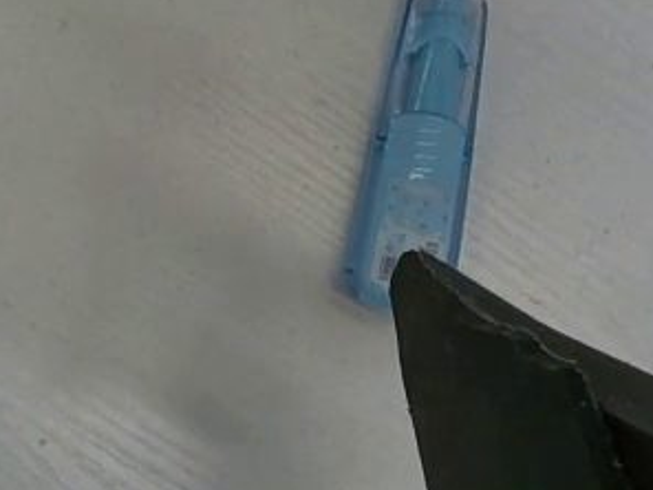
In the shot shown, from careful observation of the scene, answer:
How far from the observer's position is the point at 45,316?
0.728 ft

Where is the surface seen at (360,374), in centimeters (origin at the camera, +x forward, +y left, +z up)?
(22.8, -0.8, -3.3)

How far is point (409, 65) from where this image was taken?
8.61 inches

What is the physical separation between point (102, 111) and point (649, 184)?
0.466 feet

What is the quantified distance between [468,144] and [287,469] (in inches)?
3.70

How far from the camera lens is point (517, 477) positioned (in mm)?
102

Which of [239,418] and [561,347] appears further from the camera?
[239,418]

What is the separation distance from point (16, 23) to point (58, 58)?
0.050 feet

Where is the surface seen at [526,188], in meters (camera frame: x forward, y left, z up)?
(0.231, -0.050, 0.015)

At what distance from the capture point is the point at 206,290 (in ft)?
0.738

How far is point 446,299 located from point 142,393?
0.395 ft

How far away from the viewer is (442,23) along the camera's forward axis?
0.218m

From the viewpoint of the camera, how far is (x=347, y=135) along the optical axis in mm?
227

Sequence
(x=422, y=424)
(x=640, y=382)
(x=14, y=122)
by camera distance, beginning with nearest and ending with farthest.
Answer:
1. (x=640, y=382)
2. (x=422, y=424)
3. (x=14, y=122)

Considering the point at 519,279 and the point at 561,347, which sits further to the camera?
the point at 519,279

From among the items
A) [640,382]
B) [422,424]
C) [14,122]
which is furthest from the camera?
[14,122]

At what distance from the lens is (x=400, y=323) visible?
154 millimetres

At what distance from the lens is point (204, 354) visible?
225mm

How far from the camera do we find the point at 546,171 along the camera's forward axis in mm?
231

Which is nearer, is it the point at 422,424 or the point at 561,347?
the point at 561,347

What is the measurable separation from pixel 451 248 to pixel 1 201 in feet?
0.382

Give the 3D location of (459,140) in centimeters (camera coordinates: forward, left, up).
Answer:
(21.7, -3.2, 2.6)

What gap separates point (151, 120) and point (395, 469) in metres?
0.110
